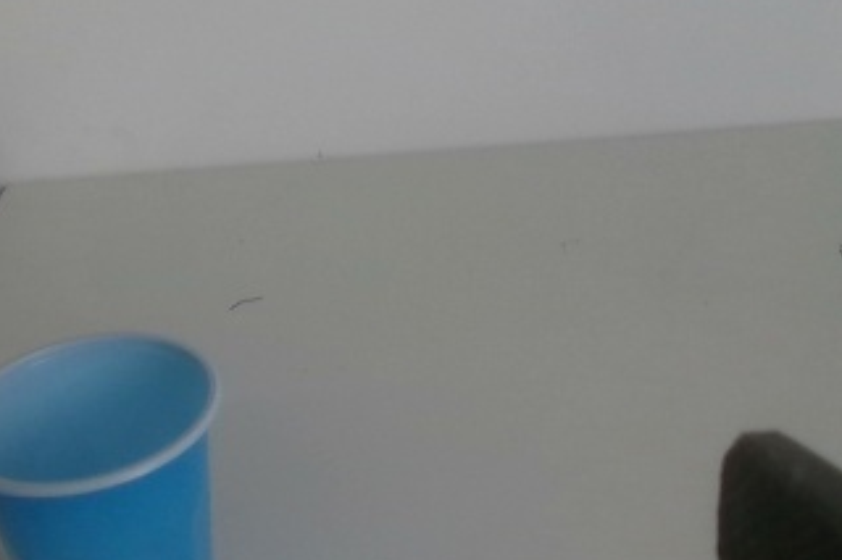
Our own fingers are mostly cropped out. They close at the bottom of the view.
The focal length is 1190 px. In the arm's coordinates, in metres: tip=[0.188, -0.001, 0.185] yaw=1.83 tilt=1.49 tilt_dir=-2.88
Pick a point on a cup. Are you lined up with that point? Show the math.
Cup: pixel (80, 424)
Spot straight below the gripper: below the image
Gap right in the image ≈ -0.088 m
Gap up in the image ≈ 0.216 m
Image right, in the arm's axes = (cos(yaw), sin(yaw)) = (cos(1.83), sin(1.83)) = (-0.256, 0.967)
Image up, in the arm's axes = (-sin(yaw), cos(yaw)) = (-0.967, -0.256)
Move = gap right * image right + gap up * image up = -0.088 * (-0.256, 0.967) + 0.216 * (-0.967, -0.256) = (-0.186, -0.140) m
New position = tip + move = (0.188, -0.001) + (-0.186, -0.140) = (0.002, -0.141) m
Distance to move = sqrt((-0.186)^2 + (-0.140)^2) = 0.233 m
Lined up (within 0.02 m)? 0.233 >= 0.02, so no
